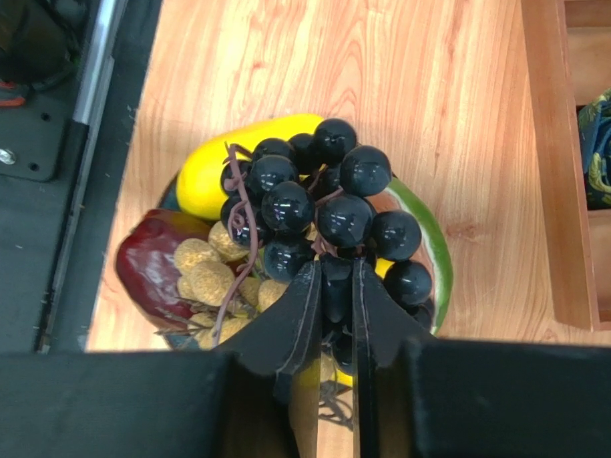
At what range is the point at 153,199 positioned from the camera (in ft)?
1.17

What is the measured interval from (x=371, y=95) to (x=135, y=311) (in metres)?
0.26

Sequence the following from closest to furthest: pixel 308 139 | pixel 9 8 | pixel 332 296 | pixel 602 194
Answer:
1. pixel 332 296
2. pixel 308 139
3. pixel 9 8
4. pixel 602 194

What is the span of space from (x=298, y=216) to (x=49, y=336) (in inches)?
12.10

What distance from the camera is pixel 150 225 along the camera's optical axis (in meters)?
0.28

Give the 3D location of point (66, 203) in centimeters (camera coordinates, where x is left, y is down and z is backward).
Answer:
(19.0, -2.1, -35.6)

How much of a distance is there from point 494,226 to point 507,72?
0.14 m

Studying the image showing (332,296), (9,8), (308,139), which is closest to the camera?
(332,296)

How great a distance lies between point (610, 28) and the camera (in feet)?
1.19

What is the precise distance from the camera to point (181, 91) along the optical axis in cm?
36.1

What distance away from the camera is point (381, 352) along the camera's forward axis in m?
0.07

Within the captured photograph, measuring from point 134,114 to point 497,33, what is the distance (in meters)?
0.32

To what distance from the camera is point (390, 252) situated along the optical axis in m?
0.15

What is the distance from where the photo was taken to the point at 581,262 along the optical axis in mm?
311

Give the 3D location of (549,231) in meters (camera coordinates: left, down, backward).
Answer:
(-0.208, 0.002, -0.350)

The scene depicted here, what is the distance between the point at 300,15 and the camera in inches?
14.35

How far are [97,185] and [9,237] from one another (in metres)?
0.07

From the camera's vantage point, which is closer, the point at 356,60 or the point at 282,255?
the point at 282,255

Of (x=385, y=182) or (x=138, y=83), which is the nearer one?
(x=385, y=182)

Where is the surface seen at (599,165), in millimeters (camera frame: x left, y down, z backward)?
(-221, -47, -305)

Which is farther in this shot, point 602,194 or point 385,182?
point 602,194

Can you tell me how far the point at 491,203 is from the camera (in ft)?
1.17

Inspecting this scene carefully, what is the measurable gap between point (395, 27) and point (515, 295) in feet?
0.82
